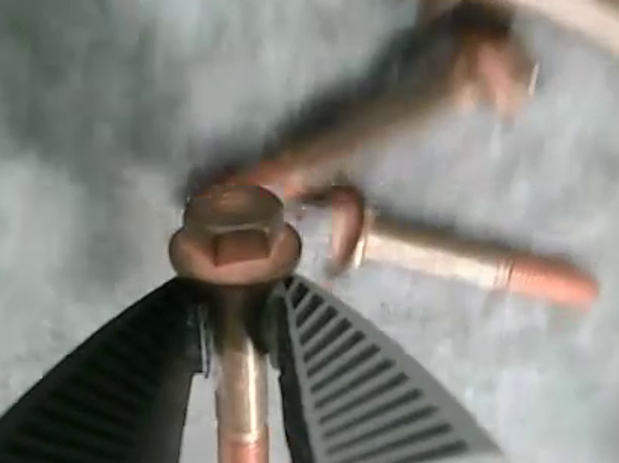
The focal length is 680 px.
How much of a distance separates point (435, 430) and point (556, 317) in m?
0.10

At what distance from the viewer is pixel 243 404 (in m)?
0.12

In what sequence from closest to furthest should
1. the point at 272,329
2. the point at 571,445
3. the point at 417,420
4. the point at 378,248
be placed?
the point at 417,420 < the point at 272,329 < the point at 378,248 < the point at 571,445

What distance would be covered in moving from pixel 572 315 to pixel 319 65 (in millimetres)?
95

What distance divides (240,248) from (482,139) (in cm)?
5.6

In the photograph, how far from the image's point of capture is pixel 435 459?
84 mm

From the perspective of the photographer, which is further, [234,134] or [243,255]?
[234,134]

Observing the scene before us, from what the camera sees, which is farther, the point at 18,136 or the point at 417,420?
the point at 18,136

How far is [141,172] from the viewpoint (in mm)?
136

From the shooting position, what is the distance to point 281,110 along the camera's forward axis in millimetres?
127

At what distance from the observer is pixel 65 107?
0.408ft

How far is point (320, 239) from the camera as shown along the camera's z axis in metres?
0.15

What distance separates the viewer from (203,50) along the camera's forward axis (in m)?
0.12

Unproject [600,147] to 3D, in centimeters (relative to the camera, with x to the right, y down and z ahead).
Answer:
(5.6, -1.7, 13.6)

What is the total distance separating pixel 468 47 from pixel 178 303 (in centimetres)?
6.3

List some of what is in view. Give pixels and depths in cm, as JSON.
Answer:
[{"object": "bolt", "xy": [237, 251], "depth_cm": 10.7}]

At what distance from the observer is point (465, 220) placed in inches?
5.88

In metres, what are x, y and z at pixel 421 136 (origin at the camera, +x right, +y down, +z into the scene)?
(0.022, -0.018, 0.133)
